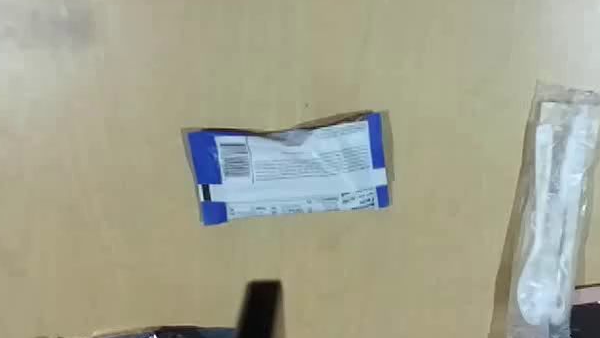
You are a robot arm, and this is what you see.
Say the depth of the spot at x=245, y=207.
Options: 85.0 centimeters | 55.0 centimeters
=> 55.0 centimeters
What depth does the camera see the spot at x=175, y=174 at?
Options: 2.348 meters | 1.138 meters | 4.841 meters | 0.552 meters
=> 0.552 meters
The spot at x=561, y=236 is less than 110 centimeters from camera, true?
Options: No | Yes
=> Yes
